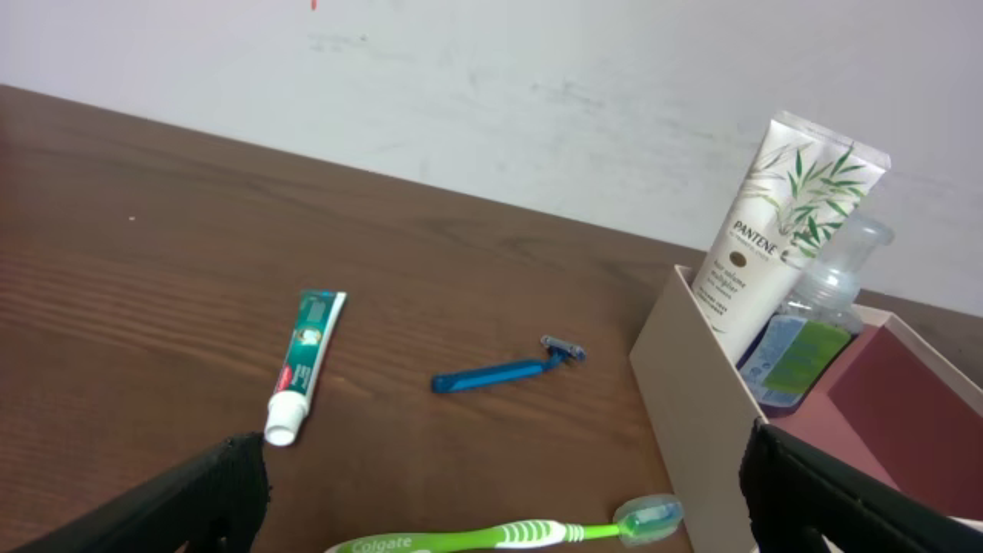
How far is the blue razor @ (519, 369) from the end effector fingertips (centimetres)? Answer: My estimate: 26.4 centimetres.
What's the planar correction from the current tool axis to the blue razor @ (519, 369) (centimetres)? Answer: Aligning the claw with the blue razor @ (519, 369) in gripper coordinates takes 1.8 centimetres to the right and 14.3 centimetres down.
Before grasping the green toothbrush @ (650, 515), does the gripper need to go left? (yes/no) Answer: no
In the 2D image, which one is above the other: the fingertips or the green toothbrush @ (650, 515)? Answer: The fingertips appear above the green toothbrush @ (650, 515) in the 2D image.
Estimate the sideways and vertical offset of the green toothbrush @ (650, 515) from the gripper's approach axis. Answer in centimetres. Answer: The gripper should go 8.4 centimetres to the right and 16.0 centimetres down.
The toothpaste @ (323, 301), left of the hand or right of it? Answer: Left, no doubt.
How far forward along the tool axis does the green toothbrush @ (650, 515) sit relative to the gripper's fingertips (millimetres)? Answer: Around 113 millimetres to go.
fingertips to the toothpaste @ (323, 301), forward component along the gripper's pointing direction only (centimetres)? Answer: About 24.0 centimetres, forward only.
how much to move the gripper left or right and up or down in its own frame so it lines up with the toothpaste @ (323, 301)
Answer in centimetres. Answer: The in-plane displacement from the gripper axis to the toothpaste @ (323, 301) amounts to 12.2 centimetres to the left and 9.9 centimetres down.
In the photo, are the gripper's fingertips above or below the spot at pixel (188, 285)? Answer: The gripper's fingertips appear below the spot at pixel (188, 285) in the photo.
